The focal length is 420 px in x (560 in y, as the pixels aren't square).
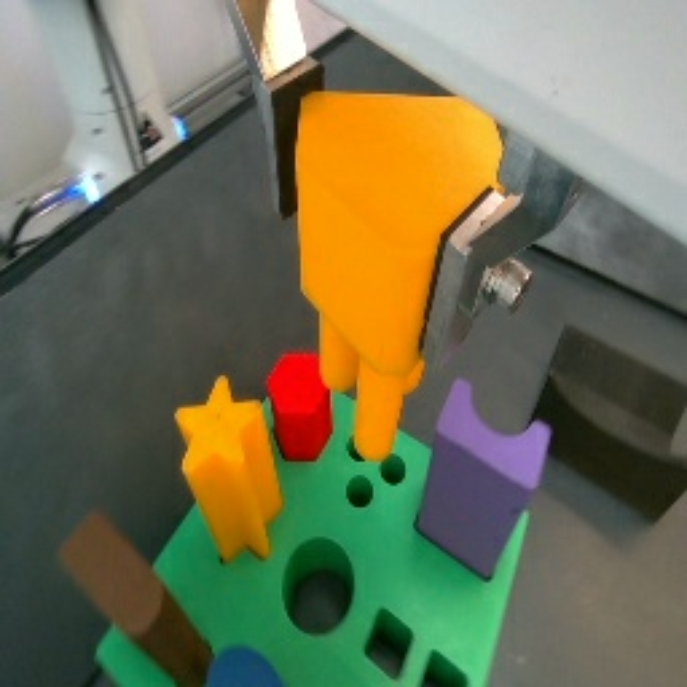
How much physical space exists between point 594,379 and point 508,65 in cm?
44.2

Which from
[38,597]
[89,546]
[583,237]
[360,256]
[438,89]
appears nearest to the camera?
[360,256]

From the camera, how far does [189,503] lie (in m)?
0.375

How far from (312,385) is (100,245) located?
19.5cm

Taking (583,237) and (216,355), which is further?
(583,237)

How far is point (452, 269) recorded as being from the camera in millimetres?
115

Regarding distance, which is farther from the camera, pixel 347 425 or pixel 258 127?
pixel 258 127

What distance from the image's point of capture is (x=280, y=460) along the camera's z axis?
1.177 ft

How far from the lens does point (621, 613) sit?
334 millimetres

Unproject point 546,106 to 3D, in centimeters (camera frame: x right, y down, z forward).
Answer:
(3.4, -2.9, 6.8)

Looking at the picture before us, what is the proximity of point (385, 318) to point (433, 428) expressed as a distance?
12.40 inches

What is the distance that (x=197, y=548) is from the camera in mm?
322

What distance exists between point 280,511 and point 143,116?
407mm

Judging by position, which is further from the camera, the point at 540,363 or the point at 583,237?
the point at 583,237

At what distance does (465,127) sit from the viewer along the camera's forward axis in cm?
13.6

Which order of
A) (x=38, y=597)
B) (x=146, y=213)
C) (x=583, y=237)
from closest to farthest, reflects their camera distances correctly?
(x=38, y=597), (x=146, y=213), (x=583, y=237)

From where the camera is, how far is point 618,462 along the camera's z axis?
1.188 ft

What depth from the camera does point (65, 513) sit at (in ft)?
1.039

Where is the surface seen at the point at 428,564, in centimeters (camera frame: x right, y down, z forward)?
(6.8, 12.1, 30.9)

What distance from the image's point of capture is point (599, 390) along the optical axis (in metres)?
0.433

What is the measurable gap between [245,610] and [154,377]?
166 mm

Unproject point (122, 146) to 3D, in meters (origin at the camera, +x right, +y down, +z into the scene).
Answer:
(-0.259, -0.183, 0.507)

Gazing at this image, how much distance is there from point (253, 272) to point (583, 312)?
1.287 ft
